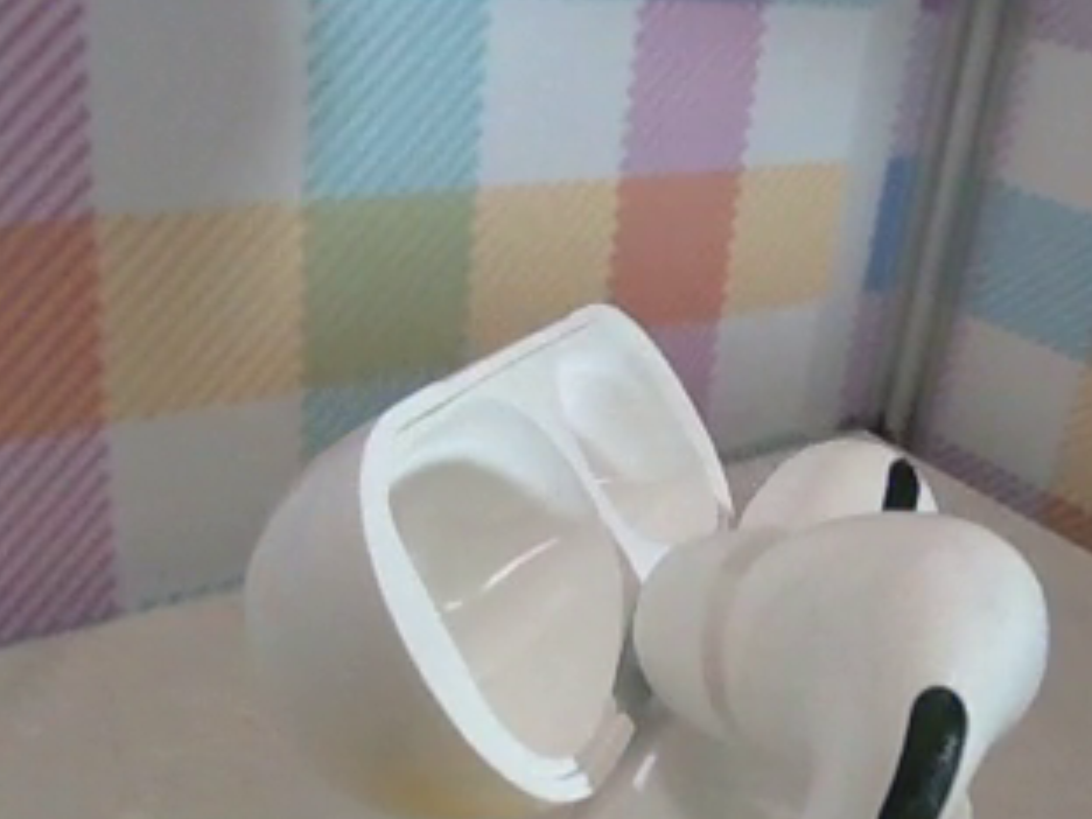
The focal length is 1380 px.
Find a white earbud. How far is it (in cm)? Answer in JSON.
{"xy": [852, 645], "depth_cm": 6.5}
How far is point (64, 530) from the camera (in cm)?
56.4
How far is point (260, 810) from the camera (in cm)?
48.6
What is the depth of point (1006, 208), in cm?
86.2
